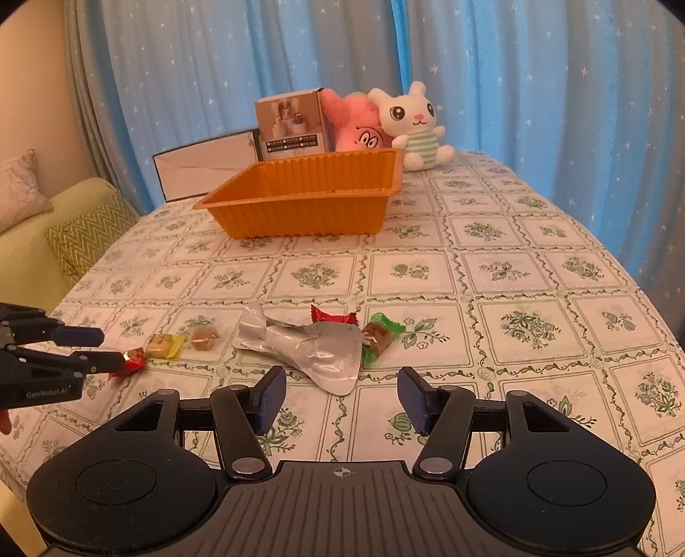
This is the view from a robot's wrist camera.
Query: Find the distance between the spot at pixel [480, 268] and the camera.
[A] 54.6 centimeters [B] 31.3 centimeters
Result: [B]
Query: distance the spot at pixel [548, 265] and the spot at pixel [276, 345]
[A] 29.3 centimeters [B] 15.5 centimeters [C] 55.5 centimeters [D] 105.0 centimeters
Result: [A]
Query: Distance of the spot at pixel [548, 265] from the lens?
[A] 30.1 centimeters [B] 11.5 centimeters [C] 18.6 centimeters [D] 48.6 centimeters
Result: [A]
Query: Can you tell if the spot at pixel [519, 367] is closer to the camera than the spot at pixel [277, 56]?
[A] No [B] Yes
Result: [B]
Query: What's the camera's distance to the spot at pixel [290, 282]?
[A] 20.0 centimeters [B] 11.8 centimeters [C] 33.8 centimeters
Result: [C]
